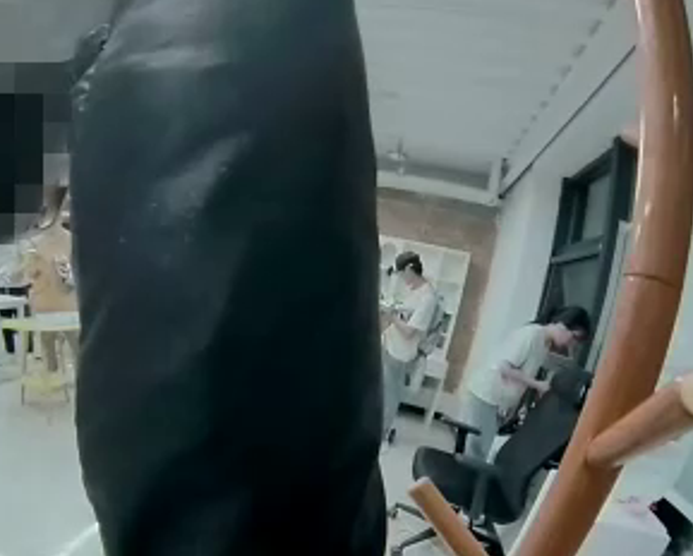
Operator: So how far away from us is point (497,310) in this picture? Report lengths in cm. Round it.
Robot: 356 centimetres.
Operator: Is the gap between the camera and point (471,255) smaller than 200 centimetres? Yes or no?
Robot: No.
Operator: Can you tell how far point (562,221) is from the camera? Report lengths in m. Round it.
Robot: 3.23 metres.
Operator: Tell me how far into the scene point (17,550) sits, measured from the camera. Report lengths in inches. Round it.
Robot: 34 inches.
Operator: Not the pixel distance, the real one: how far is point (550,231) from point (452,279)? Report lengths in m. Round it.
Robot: 1.25 metres.
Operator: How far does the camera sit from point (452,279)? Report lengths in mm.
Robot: 4256 millimetres.
